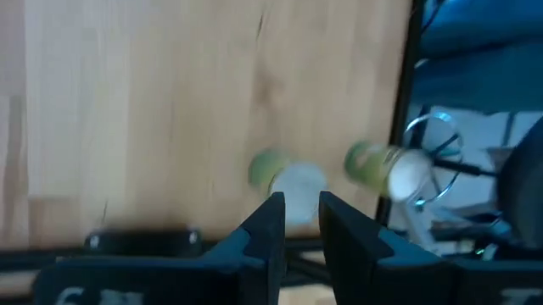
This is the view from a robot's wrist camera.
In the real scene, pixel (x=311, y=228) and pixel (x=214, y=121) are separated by 21.7 centimeters, point to point.
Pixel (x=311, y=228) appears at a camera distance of 42.1 centimeters.
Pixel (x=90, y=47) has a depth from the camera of 29.0 centimeters.
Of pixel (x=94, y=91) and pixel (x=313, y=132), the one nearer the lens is pixel (x=94, y=91).
